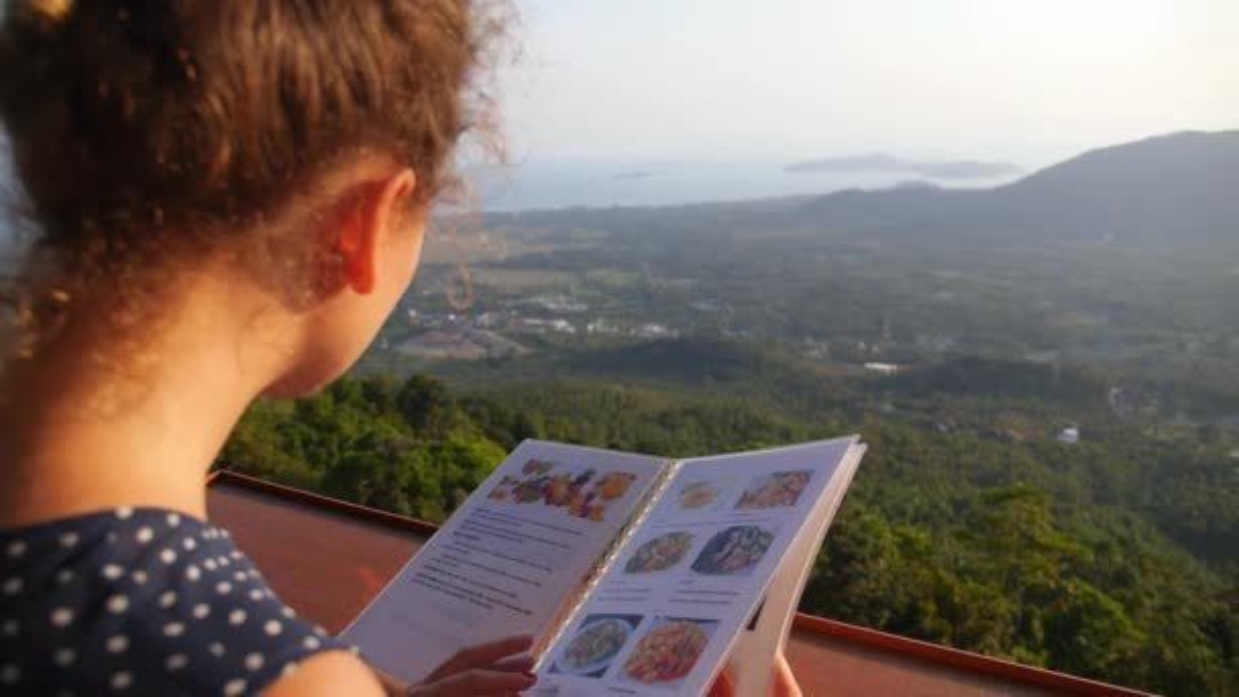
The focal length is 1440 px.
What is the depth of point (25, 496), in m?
0.713
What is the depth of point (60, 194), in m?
0.734
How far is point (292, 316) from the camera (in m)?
0.786
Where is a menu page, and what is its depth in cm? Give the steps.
Location: (506, 555)
Edge pixels: (371, 661), (649, 457)
Apparent size = sqrt((649 - 371)^2 + (661 - 457)^2) = 345 px
Actual size: about 27.0 cm
Distance = focal length * actual size / apparent size = 1440 * 27.0 / 345 = 112.7 cm
